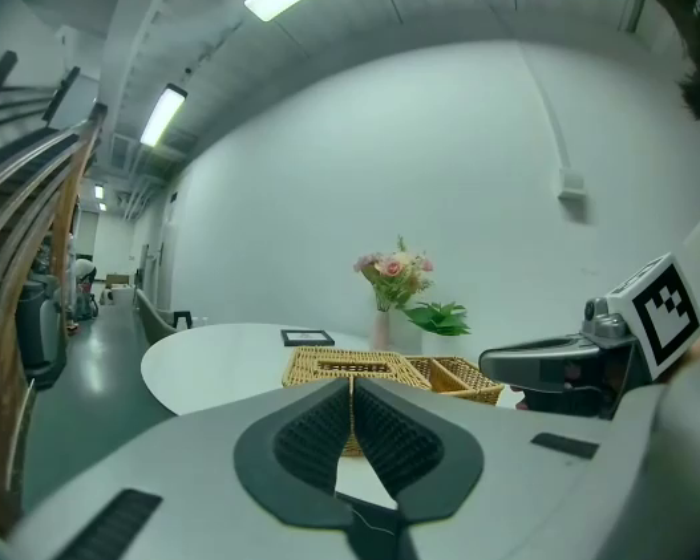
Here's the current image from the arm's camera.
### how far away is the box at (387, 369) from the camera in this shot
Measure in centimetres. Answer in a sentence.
The estimated depth of the box at (387, 369) from the camera is 27.5 centimetres.

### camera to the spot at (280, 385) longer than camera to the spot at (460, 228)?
no

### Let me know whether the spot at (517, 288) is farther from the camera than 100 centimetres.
no

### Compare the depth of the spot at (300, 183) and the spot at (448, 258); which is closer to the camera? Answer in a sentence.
Depth-wise, of the spot at (300, 183) and the spot at (448, 258), the nearer is the spot at (448, 258).

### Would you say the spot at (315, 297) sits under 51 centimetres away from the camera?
no

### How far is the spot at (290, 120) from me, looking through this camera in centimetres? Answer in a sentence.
The z-distance from the camera to the spot at (290, 120) is 106.2 centimetres.

